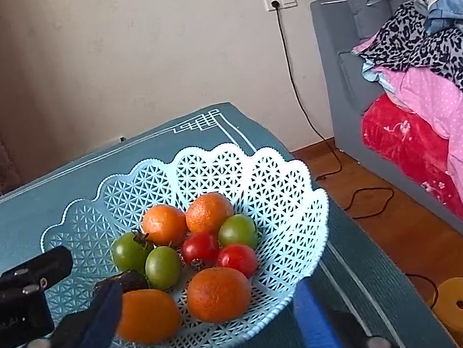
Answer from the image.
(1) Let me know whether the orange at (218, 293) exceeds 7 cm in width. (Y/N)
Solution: N.
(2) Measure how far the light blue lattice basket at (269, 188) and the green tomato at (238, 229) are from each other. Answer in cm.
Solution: Somewhere around 4.7 cm.
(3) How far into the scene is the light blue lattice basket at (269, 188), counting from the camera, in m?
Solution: I'd estimate 0.252 m.
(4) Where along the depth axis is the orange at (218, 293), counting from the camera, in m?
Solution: Depth: 0.173 m.
